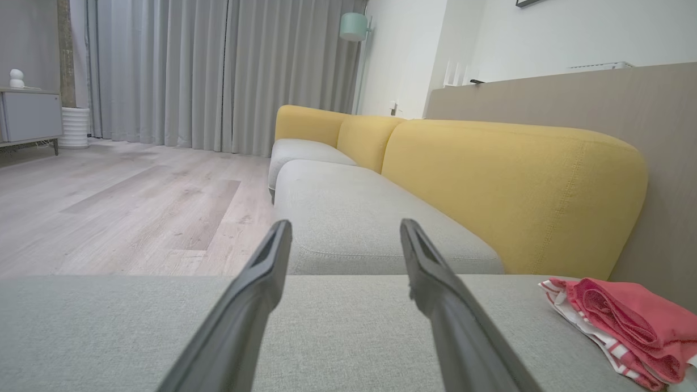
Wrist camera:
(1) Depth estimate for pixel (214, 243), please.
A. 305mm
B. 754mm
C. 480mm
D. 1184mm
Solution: D.
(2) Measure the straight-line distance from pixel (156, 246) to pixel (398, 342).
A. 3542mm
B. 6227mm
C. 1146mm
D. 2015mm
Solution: C.
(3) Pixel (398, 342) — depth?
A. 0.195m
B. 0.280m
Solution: B.
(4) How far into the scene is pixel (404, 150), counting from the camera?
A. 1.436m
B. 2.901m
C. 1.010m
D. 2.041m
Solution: A.
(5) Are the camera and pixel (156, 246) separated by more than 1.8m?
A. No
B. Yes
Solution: A.
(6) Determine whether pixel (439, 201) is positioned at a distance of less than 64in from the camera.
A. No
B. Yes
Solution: B.
